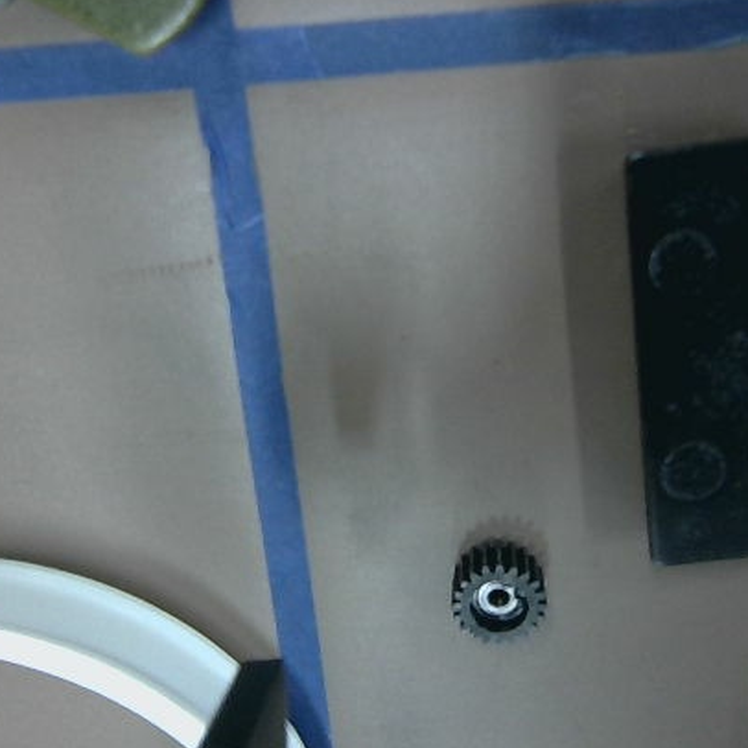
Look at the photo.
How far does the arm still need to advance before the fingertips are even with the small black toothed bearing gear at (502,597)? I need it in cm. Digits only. 3.8
